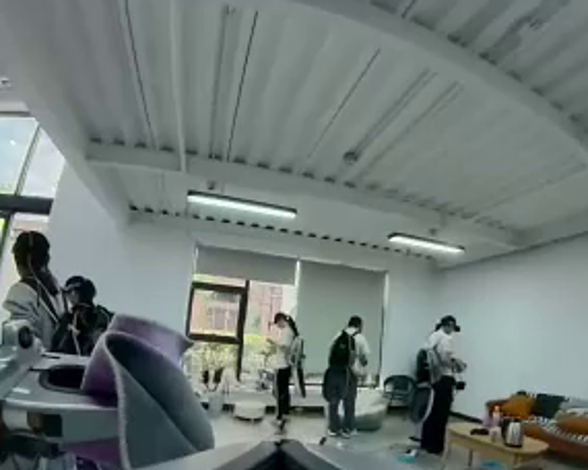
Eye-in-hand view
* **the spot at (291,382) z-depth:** 4.30 m
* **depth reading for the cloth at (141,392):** 0.19 m
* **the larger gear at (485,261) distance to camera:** No larger gear in this image
